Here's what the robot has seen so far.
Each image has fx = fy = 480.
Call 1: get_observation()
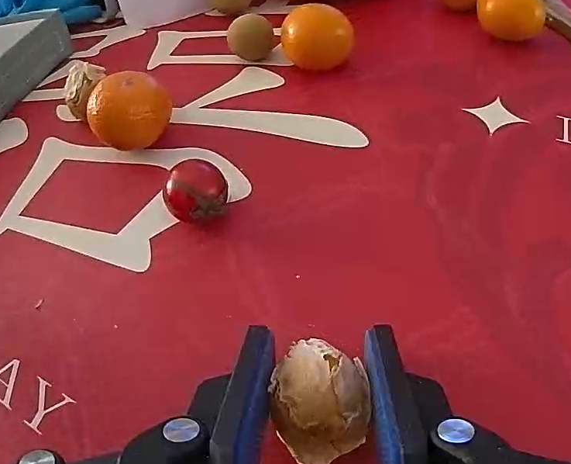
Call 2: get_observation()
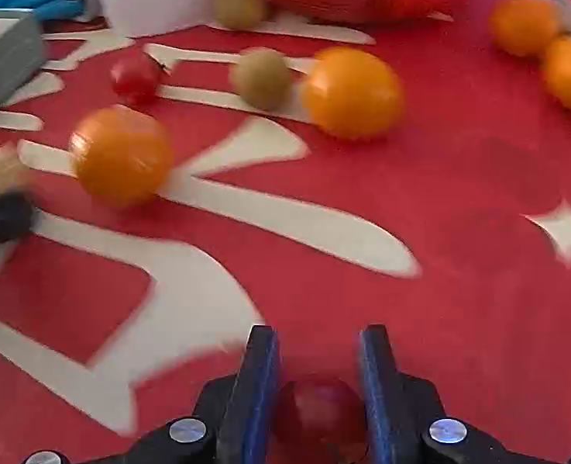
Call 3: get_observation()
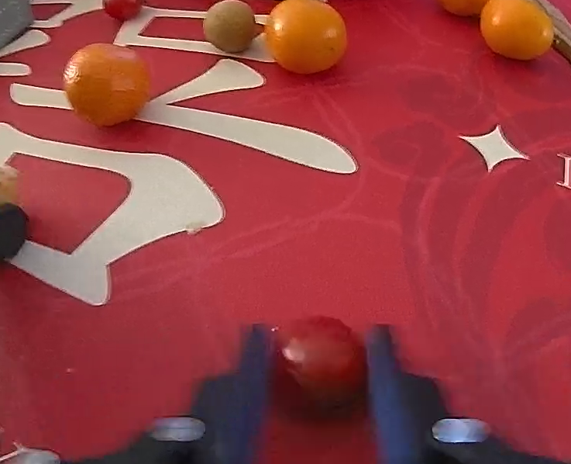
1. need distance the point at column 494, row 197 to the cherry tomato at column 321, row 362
9.3 cm
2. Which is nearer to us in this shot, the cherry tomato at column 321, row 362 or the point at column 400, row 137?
The cherry tomato at column 321, row 362
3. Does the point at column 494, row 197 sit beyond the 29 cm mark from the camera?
No
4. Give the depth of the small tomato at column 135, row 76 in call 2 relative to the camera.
20.7 cm
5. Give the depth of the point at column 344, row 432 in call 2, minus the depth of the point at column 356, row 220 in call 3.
-5.4 cm
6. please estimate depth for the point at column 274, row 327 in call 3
13.5 cm
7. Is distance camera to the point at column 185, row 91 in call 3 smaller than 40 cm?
Yes
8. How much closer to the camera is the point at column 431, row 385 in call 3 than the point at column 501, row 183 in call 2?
6.7 cm
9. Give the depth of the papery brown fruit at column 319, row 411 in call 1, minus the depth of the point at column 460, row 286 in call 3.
-3.8 cm
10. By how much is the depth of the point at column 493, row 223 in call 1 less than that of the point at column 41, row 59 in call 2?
9.8 cm
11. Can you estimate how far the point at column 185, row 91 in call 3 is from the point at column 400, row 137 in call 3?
9.6 cm
